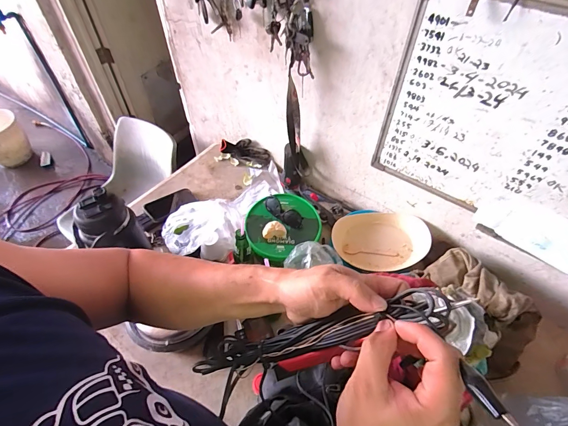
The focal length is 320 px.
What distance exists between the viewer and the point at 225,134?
4.163ft

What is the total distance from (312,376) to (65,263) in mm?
455

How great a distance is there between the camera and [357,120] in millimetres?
891

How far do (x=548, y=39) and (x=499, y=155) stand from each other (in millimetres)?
233

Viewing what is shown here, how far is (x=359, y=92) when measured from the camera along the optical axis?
2.746ft

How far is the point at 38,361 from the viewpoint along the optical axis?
220 mm

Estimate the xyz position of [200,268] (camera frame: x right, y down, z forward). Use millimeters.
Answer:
(-104, 69, 401)

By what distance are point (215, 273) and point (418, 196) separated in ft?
2.365

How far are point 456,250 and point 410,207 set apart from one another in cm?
17.4

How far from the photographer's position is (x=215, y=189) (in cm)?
116.2

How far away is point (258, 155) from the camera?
4.048 ft

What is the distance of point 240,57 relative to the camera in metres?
1.007

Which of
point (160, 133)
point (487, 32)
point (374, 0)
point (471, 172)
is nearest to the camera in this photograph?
point (487, 32)

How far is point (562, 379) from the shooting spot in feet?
2.496

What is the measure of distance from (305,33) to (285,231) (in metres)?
0.516

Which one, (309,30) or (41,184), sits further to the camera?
(41,184)

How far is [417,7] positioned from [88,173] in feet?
7.570

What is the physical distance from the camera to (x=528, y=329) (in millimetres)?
755

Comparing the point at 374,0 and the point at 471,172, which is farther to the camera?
the point at 471,172

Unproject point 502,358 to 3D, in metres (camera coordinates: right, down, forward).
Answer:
(0.520, 0.348, 0.764)

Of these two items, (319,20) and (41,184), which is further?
(41,184)

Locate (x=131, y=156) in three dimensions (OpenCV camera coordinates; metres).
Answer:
(-0.734, -0.271, 1.548)

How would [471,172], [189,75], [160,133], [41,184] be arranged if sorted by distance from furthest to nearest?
[41,184]
[160,133]
[189,75]
[471,172]
